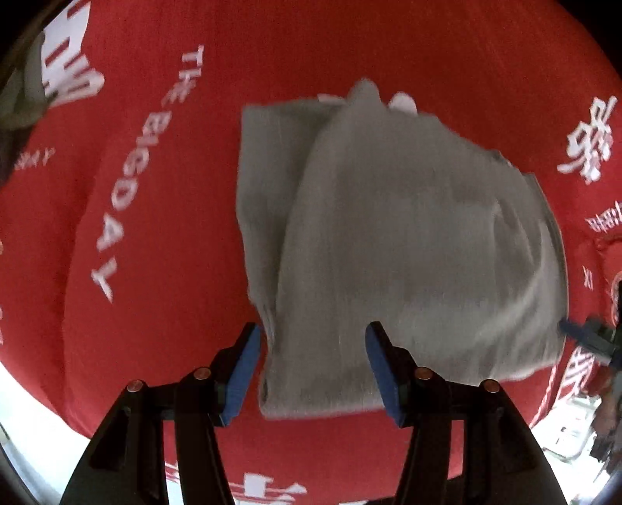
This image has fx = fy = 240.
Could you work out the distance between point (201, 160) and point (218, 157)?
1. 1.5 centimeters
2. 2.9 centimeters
1

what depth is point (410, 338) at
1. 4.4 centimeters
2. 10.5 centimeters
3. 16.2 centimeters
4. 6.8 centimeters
3

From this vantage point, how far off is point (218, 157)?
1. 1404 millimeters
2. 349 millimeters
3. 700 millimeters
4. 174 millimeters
4

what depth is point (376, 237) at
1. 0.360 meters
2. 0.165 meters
2

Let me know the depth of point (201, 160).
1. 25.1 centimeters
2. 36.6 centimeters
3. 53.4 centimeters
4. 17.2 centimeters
4

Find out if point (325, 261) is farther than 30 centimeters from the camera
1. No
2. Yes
1

